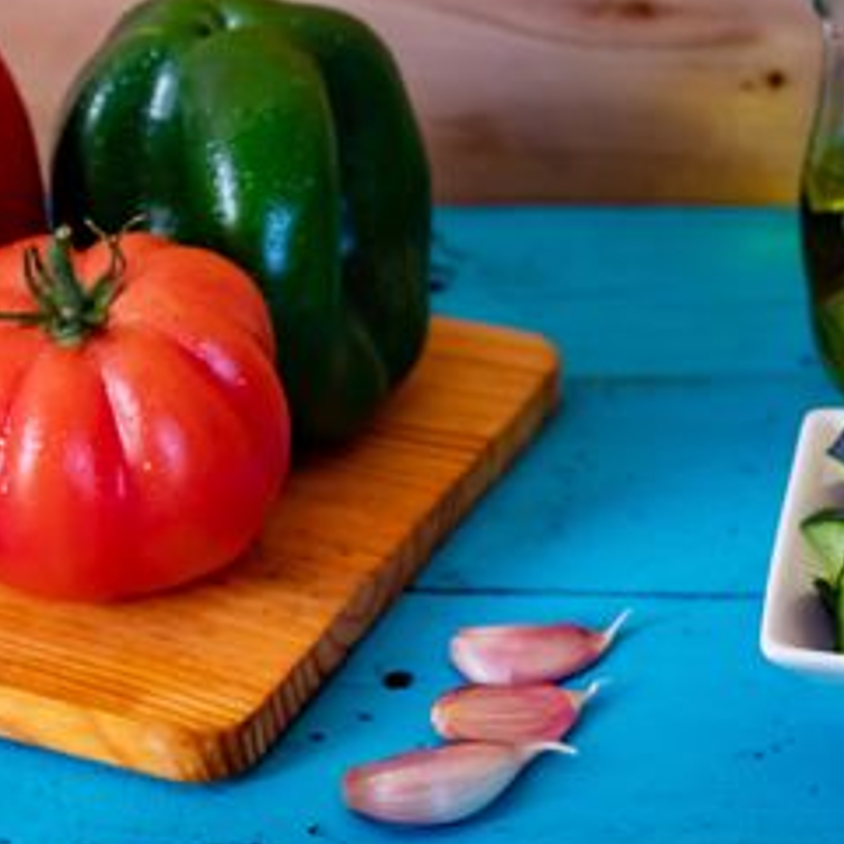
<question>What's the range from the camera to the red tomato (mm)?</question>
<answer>It's about 651 mm away.</answer>
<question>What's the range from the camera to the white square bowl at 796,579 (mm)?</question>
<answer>It's about 635 mm away.</answer>
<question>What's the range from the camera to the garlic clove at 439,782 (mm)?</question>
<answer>It's about 623 mm away.</answer>
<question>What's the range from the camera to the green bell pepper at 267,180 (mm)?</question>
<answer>It's about 701 mm away.</answer>
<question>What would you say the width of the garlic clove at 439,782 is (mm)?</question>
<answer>It's about 13 mm across.</answer>
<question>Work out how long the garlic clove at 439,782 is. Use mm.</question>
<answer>40 mm, roughly.</answer>
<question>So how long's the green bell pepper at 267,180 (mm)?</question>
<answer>Around 89 mm, longest side.</answer>
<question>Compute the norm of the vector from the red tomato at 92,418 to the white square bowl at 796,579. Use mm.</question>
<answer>Close to 130 mm.</answer>
